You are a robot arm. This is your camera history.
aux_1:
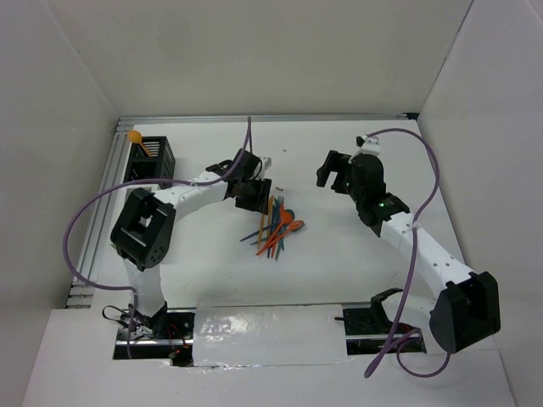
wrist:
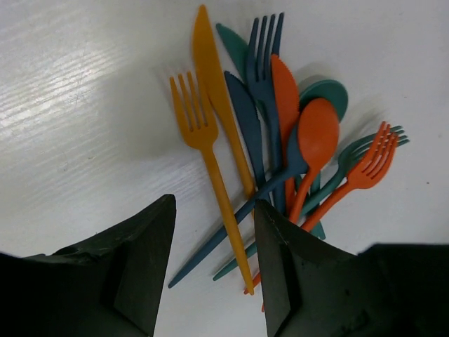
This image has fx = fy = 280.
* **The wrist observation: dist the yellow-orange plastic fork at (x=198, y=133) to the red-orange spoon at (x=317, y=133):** 74 mm
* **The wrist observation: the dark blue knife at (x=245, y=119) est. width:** 13 mm
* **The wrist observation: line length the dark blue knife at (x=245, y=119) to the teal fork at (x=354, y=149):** 83 mm
